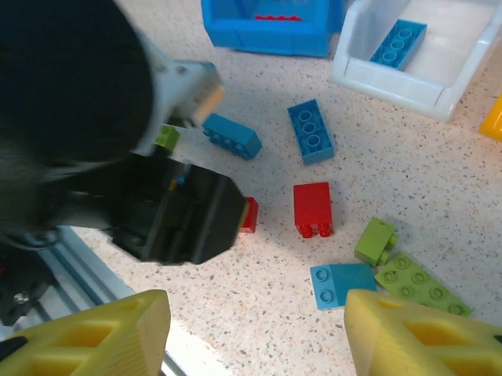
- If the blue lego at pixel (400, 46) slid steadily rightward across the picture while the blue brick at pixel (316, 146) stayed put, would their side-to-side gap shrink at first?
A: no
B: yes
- A
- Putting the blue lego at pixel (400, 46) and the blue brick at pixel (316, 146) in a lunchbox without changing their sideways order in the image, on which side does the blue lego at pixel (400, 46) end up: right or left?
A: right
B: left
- A
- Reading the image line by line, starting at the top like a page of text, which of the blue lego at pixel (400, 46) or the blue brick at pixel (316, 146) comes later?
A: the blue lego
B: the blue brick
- B
